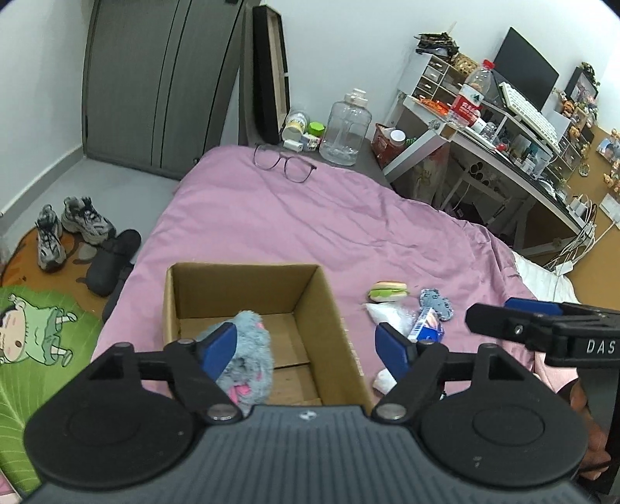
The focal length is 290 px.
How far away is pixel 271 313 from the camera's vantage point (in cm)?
35.1

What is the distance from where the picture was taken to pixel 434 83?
2.593 ft

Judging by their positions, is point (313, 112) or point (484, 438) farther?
point (313, 112)

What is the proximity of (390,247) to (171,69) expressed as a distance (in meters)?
1.105

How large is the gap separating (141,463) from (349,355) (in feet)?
0.747

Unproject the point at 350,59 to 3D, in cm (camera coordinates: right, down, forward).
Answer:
(16.3, -74.9, 89.1)

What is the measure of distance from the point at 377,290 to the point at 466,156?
936 mm

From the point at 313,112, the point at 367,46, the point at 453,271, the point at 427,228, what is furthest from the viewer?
the point at 313,112

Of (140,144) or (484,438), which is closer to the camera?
(484,438)

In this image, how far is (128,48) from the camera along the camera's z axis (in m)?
0.807

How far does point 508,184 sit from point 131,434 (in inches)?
60.02

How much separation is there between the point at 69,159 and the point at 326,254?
140.8 centimetres

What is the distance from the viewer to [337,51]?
2.868ft

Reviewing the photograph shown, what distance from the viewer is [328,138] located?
0.795 meters

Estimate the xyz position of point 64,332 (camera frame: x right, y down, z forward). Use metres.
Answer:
(-0.697, 0.211, 0.591)

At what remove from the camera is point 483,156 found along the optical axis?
26.15 inches

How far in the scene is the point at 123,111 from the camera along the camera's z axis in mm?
1010

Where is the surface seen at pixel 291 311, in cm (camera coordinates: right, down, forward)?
(-1.9, 6.7, 36.1)

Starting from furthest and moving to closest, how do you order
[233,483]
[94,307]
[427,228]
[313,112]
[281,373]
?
[313,112], [94,307], [427,228], [281,373], [233,483]

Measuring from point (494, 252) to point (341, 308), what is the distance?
0.565 m

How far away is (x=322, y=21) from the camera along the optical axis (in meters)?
0.791

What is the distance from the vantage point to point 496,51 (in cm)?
74.4

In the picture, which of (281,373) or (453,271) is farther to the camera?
(453,271)
